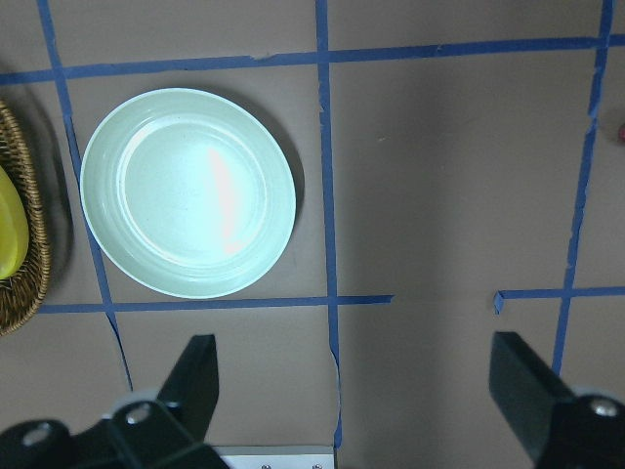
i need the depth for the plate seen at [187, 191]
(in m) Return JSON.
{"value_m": 0.436}
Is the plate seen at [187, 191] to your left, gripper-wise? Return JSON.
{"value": true}
